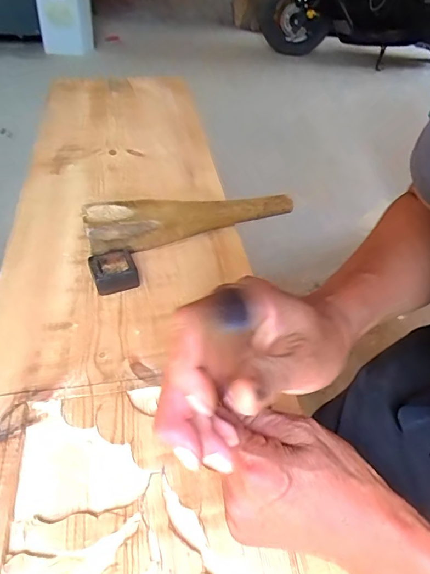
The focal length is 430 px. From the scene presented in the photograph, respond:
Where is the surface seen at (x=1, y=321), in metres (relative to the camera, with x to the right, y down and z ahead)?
(-0.223, 0.036, 0.451)

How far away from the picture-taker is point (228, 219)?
569 mm

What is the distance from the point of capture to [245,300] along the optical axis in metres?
0.235

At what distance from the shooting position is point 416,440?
38.4 cm

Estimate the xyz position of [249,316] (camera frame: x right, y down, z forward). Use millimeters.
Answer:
(19, 16, 235)

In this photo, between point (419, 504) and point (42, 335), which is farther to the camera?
point (42, 335)

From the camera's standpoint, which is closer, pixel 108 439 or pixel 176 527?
pixel 176 527

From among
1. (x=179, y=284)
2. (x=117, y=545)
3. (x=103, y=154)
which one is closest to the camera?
(x=117, y=545)

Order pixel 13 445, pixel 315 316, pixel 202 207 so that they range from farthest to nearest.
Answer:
pixel 202 207, pixel 13 445, pixel 315 316

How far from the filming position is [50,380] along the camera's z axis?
16.05 inches

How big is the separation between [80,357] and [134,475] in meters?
0.133

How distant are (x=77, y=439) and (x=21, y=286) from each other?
0.200m

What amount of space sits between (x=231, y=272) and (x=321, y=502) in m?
0.306

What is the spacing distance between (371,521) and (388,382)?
0.201 metres

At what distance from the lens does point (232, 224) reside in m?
0.578

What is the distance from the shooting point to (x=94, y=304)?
0.482 m

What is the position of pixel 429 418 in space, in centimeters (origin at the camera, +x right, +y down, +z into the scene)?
(19.2, 11.8, 38.6)

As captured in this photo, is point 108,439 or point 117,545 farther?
point 108,439

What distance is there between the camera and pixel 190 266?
1.730 ft

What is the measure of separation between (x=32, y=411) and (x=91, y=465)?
0.258 feet

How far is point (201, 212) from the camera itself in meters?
0.553

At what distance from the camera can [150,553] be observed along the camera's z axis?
12.16 inches
